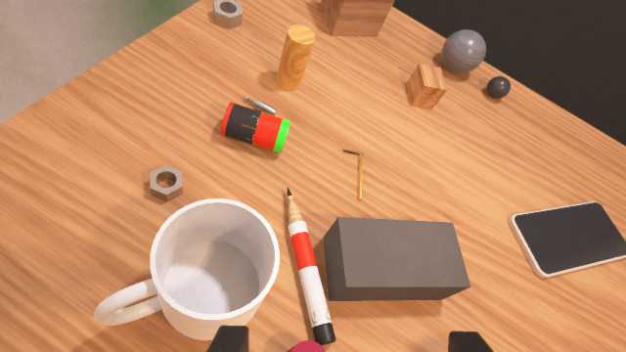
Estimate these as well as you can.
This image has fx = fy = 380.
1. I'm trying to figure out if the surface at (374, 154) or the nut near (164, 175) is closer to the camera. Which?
The nut near (164, 175).
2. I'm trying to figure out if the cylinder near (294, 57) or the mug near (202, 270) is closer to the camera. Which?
The mug.
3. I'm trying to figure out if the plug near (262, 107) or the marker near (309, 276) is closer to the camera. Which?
The marker.
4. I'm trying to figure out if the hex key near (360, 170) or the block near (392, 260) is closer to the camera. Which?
The block.
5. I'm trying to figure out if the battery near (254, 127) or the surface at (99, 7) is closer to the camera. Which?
The battery near (254, 127).
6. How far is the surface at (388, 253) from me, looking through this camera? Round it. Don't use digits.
Thirty-one centimetres.
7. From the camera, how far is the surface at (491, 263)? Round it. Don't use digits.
Thirty-eight centimetres.
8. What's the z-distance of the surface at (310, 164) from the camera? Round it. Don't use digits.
Thirty-nine centimetres.
